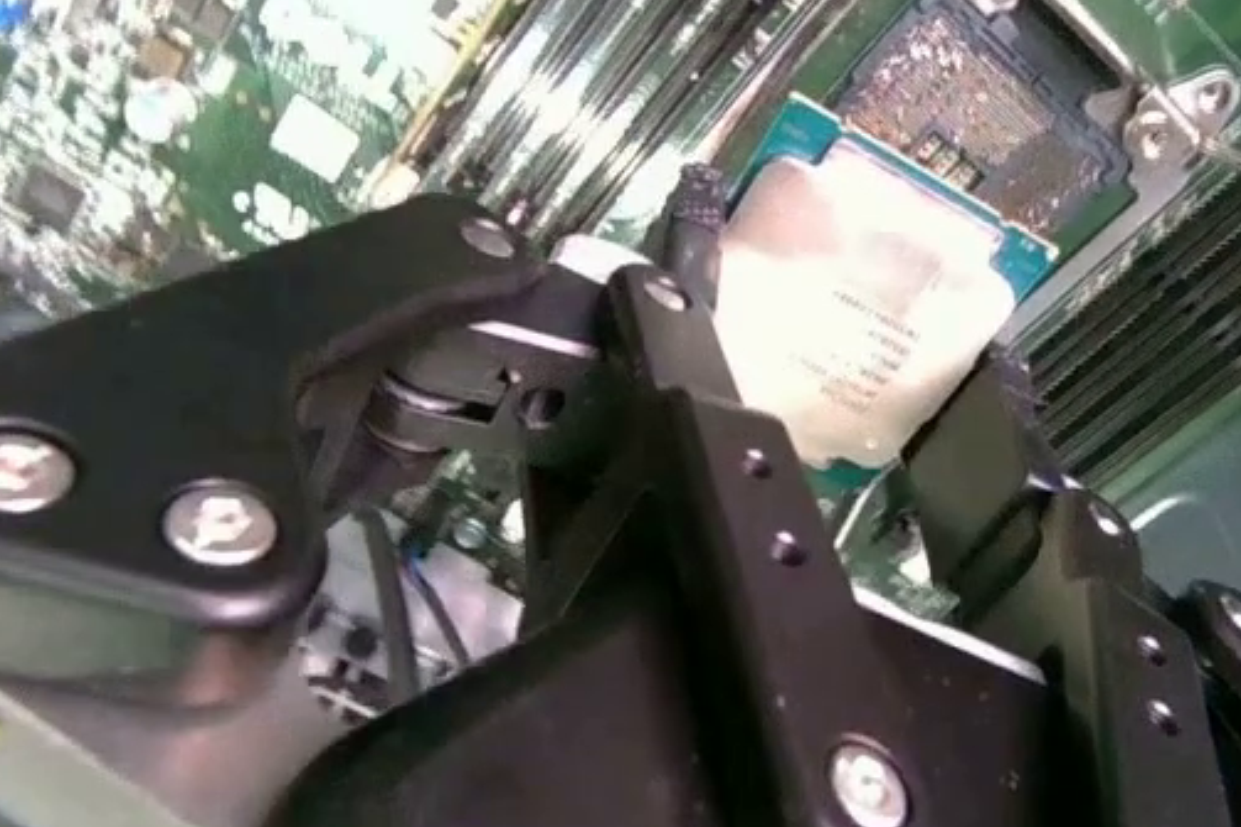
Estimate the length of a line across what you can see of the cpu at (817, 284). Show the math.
Physical size ≈ 4.2 cm
Edges: (723, 227), (963, 373)
Size in the image = √((963 − 723)² + (373 − 227)²) = 281 px
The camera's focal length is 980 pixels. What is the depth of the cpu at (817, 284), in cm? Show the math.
Distance = focal length × physical size / size in the image = 980 × 4.2 / 281 = 14.6 cm
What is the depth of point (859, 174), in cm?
13.6
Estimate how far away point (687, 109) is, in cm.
17.9
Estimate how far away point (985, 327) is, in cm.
14.4
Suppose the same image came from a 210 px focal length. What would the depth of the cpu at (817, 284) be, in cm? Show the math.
Distance = focal length × physical size / size in the image = 210 × 4.2 / 281 = 3.1 cm
